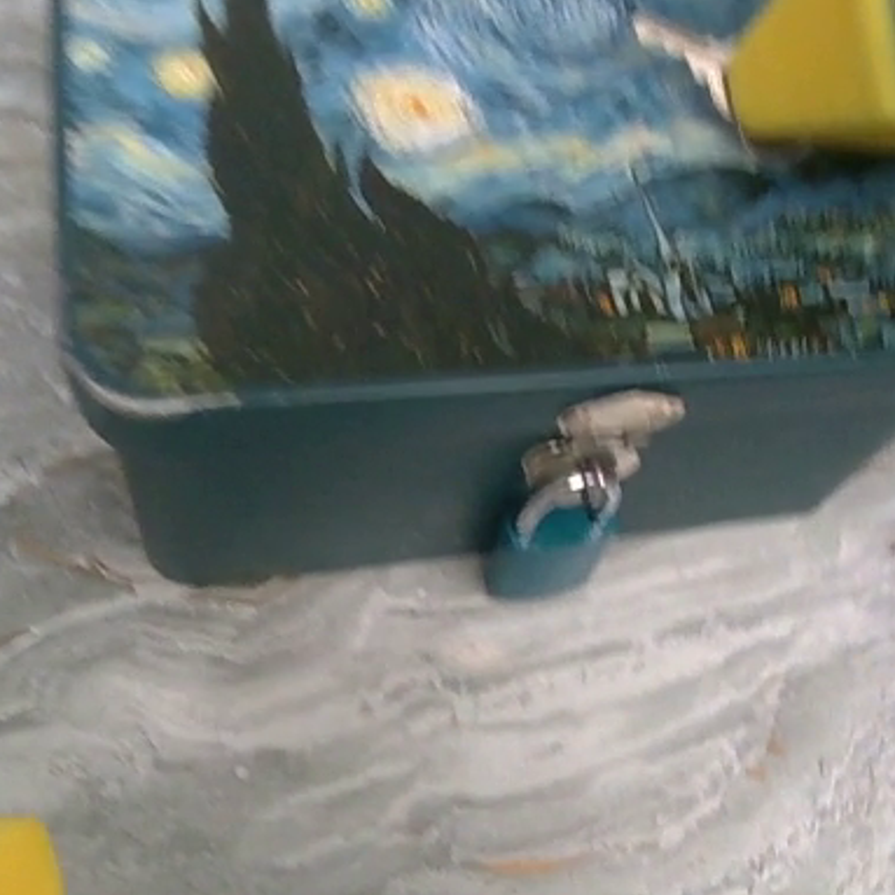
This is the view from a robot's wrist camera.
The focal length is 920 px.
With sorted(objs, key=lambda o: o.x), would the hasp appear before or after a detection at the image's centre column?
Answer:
after
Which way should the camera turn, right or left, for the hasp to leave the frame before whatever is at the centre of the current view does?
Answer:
left
